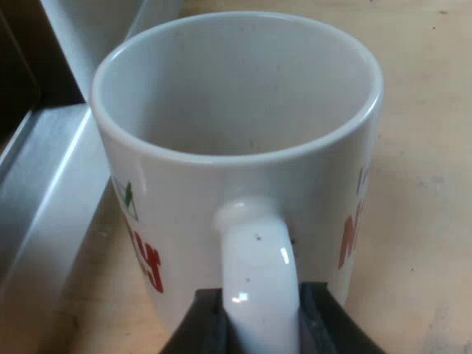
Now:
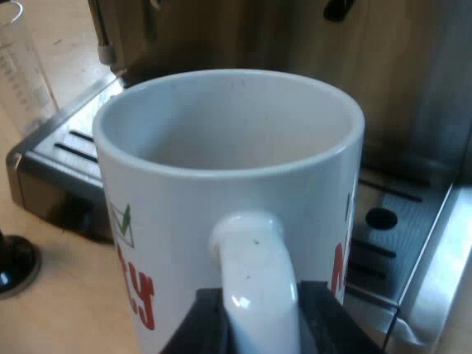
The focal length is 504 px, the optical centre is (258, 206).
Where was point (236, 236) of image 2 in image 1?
moved
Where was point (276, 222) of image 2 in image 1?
moved
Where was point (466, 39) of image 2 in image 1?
out of view
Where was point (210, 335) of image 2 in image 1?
on the gripper
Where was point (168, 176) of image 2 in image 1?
moved
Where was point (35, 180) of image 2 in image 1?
out of view
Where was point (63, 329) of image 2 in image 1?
out of view
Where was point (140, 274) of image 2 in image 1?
moved
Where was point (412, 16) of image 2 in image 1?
out of view
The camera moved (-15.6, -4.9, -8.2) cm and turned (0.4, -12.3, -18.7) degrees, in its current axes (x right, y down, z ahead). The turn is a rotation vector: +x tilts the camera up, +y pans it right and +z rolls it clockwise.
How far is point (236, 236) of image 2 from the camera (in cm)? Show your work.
In image 1: it moved, so can't triangulate
Depth by eye ≈ 12.0 cm
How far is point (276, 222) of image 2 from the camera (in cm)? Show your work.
In image 1: it moved, so can't triangulate
Depth by eye ≈ 13.1 cm
